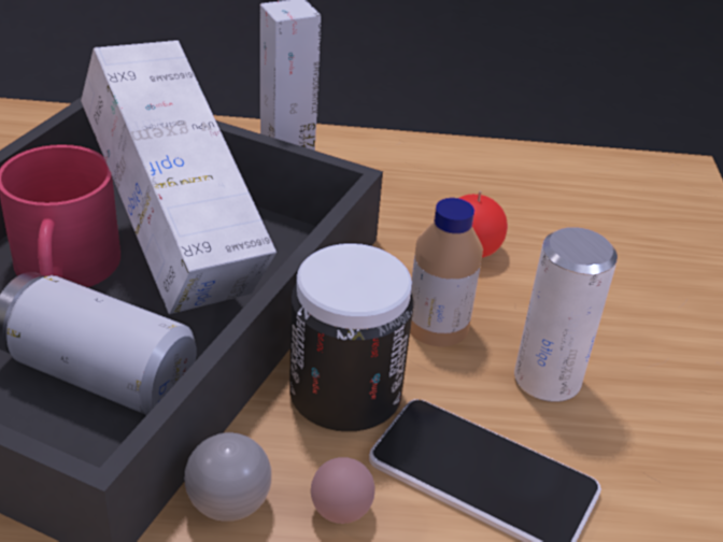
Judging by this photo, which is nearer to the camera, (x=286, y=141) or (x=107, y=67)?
(x=107, y=67)

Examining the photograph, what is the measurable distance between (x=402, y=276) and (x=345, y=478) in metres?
0.143

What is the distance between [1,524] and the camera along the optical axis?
0.641 m

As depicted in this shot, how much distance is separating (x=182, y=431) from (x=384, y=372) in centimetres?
14.4

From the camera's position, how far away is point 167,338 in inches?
27.08

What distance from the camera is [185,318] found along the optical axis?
31.67 inches

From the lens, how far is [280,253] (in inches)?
34.71

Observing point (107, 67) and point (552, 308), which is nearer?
point (552, 308)

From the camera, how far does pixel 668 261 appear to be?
915 mm

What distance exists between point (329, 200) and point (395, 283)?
23.3 cm

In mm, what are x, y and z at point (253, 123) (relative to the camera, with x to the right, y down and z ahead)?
(-117, -159, 1064)

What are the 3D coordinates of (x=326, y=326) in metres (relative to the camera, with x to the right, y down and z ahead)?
(-0.023, 0.037, 0.663)

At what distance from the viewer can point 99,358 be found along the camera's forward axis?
2.252 feet

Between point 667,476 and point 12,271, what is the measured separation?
552 mm

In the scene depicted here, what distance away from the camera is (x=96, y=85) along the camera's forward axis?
2.609 feet

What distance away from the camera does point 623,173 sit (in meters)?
1.033
